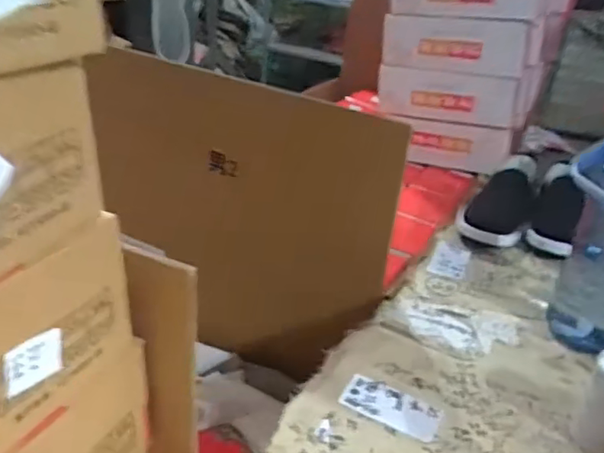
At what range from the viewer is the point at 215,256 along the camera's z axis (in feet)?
3.729

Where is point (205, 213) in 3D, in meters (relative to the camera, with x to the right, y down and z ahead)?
(-0.186, -0.026, 1.152)

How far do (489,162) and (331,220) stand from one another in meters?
0.566

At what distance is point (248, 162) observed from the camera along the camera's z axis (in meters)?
1.128

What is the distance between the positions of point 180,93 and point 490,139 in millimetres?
711

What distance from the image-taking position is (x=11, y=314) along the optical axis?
0.329 m

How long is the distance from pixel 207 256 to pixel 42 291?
31.35 inches

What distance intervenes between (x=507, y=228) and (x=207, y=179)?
55.8 cm

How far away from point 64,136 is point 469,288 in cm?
65.9

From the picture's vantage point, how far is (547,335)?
75.4 cm

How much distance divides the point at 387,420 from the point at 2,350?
0.416m

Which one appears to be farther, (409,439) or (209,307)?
(209,307)

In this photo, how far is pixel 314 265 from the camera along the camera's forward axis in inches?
40.20

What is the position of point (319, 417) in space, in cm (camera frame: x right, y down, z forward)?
(1.8, 19.5, 60.8)

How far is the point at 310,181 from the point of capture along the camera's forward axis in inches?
41.59

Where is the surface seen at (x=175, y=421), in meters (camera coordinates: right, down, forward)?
(-0.102, 0.157, 0.481)

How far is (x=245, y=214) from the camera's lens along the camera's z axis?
3.681ft

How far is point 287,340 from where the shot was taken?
1054mm

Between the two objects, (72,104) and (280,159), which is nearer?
(72,104)

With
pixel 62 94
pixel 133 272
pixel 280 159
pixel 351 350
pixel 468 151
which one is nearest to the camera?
pixel 62 94

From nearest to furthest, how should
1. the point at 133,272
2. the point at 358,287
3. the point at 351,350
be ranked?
1. the point at 133,272
2. the point at 351,350
3. the point at 358,287

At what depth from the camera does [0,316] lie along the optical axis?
32.3 cm

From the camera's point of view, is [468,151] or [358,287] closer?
[358,287]
